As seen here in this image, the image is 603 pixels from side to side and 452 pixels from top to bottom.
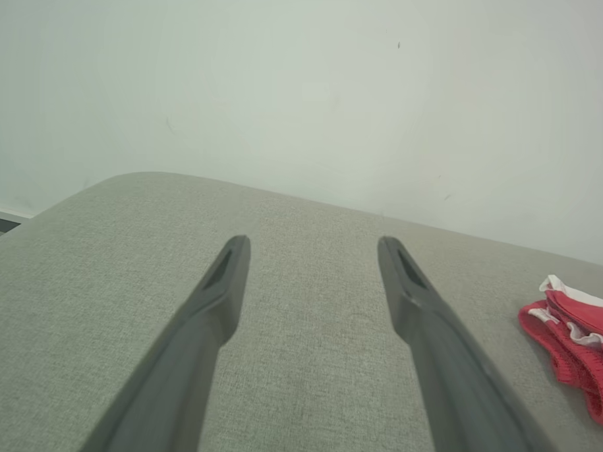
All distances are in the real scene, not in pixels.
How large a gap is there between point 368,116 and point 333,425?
54.4 cm

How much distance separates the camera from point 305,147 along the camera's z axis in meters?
0.650

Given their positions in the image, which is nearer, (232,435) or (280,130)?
(232,435)

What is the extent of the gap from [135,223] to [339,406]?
0.285 m

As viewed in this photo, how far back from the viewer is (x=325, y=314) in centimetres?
27.3

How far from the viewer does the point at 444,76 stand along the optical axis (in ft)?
1.876

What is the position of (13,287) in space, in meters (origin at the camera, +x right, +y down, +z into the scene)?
(-0.236, 0.050, 0.254)

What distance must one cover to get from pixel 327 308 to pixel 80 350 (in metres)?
0.187

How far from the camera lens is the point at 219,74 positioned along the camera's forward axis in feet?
1.984

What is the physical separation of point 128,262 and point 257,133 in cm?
41.9

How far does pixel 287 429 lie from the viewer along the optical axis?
192 mm

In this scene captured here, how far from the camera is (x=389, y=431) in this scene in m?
0.199

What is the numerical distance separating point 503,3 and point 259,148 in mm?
483

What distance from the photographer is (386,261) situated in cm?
9.8

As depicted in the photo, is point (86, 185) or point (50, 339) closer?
point (50, 339)

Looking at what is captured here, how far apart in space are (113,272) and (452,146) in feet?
1.982

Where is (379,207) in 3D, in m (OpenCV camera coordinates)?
(0.168, -0.041, 0.689)

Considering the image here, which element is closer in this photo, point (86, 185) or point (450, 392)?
point (450, 392)

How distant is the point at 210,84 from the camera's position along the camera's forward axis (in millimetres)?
613

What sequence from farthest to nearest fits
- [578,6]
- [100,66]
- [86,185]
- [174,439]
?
[86,185] → [100,66] → [578,6] → [174,439]

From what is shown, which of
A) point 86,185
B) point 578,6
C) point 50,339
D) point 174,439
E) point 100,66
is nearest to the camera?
point 174,439

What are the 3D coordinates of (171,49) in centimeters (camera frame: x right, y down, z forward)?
(-24.0, -32.6, 59.2)

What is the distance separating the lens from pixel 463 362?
64mm
